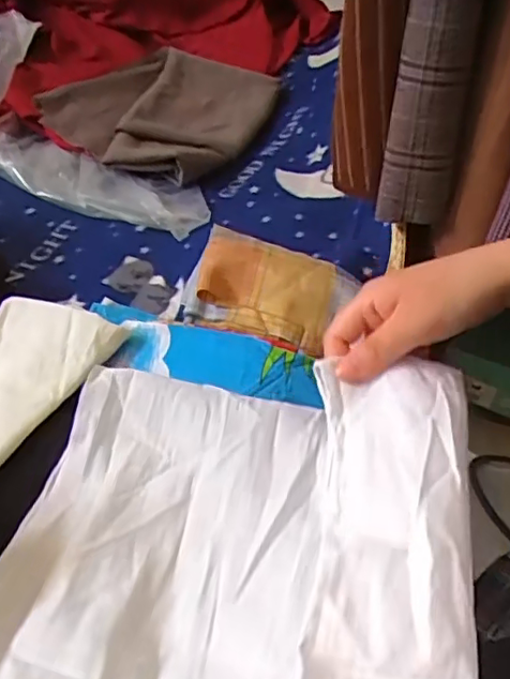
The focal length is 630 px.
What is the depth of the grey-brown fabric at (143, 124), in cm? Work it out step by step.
Edges: (37, 95), (241, 151)
True span ~ 29.3 cm
Span in pixels = sqrt((241 - 37)**2 + (151 - 95)**2) = 212 px
Depth = focal length * true span / span in pixels = 630 * 29.3 / 212 = 87.1 cm
